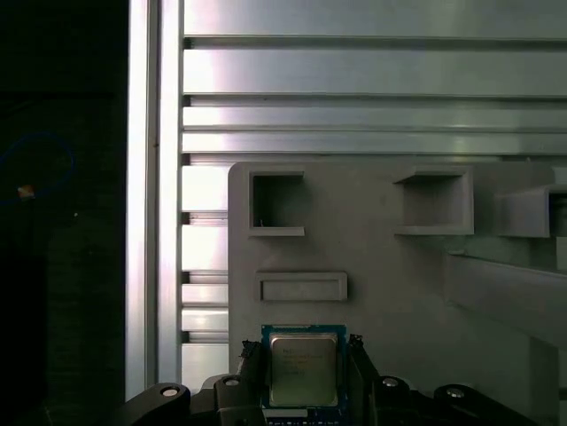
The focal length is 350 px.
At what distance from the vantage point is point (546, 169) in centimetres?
23.3

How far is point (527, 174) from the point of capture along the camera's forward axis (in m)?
0.232

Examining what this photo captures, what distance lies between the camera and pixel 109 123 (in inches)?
42.72

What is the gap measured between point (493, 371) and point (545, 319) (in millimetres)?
109

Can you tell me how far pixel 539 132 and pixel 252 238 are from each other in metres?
0.210

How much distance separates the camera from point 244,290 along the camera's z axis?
0.228 meters

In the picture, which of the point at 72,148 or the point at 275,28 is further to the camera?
the point at 72,148

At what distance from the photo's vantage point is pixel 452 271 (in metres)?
0.224

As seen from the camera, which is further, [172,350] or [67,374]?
[67,374]

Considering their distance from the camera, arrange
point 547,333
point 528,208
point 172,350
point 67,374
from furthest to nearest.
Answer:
1. point 67,374
2. point 172,350
3. point 528,208
4. point 547,333

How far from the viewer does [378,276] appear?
0.753ft

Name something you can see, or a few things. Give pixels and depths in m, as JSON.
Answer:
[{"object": "grey fixture plate", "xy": [381, 265], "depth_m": 0.229}, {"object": "cpu", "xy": [303, 373], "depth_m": 0.144}]

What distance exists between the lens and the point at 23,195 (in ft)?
3.539

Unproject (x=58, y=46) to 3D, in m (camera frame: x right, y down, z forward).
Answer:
(-0.705, -0.535, 1.086)

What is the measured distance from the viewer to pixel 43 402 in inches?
41.89

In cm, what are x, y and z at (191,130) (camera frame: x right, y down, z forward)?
(-6.3, -5.9, 23.8)

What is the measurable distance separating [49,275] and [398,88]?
118.9 centimetres

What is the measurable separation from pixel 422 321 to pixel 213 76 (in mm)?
215
